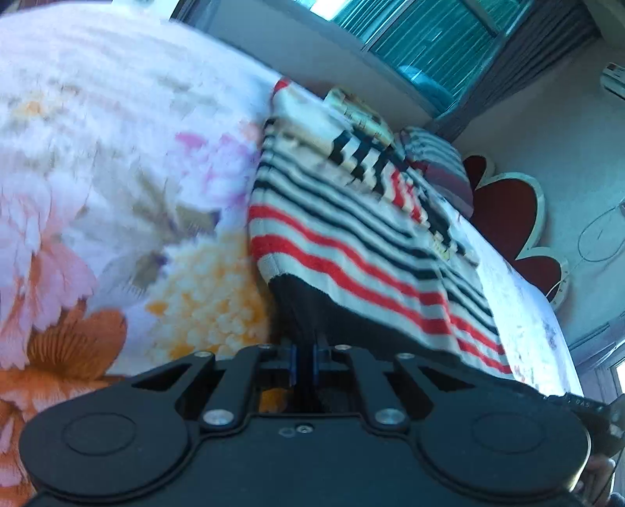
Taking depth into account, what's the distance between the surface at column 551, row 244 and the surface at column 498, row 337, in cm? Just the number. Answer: 132.9
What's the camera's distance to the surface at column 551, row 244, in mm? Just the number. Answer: 1163
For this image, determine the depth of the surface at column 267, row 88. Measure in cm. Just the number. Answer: 39.2
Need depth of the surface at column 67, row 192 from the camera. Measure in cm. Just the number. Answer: 11.4
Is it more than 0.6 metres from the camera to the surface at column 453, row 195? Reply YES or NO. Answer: YES.
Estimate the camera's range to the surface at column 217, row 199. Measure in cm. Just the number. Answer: 19.1
